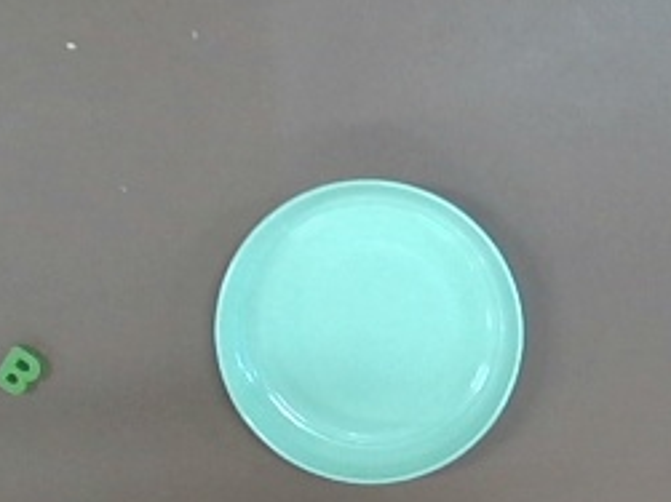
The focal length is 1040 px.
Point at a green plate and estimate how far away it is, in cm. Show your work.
Location: (364, 313)
Endpoints: (215, 331), (522, 331)
Span in the image = 522 − 215 = 307 px
True span ≈ 20.0 cm
Distance from the camera = focal length × true span ÷ span in the image = 1040 × 20.0 ÷ 307 = 67.8 cm
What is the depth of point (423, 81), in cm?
67.1
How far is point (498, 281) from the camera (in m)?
0.673
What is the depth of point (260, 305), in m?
0.687
